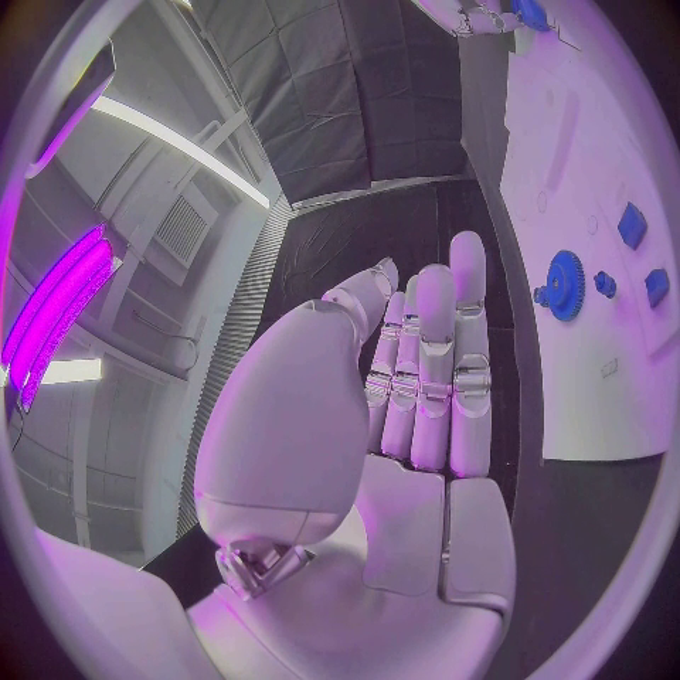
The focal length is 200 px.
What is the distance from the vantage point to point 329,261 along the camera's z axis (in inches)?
40.56

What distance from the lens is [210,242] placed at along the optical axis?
1.665m

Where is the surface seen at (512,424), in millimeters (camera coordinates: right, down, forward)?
(591, 233, 496)

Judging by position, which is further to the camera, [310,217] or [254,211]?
[254,211]

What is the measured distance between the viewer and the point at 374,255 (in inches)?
36.90

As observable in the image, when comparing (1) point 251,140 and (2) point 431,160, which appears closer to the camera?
(2) point 431,160

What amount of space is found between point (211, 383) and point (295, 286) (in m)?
0.830

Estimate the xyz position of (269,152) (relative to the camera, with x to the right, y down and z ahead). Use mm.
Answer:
(-488, -1003, 982)

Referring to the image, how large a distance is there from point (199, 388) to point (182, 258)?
97.1cm

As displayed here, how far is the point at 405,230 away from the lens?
0.929 meters

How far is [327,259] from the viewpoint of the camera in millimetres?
1037

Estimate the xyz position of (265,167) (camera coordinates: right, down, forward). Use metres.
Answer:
(-1.125, -2.007, 2.210)

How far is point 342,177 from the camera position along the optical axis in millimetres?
1121

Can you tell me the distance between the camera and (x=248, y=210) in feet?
5.901

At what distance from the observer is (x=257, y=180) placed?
2.164 m

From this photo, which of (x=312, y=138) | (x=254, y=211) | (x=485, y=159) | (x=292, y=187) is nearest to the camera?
(x=485, y=159)

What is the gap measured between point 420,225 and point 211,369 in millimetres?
1547

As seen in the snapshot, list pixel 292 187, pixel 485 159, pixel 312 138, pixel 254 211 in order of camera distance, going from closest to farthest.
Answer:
pixel 485 159 → pixel 312 138 → pixel 292 187 → pixel 254 211

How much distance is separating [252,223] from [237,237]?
201 mm

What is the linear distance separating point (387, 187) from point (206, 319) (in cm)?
164.0

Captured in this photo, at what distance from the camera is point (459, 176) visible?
3.278ft

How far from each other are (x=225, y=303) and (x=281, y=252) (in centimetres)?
57.8
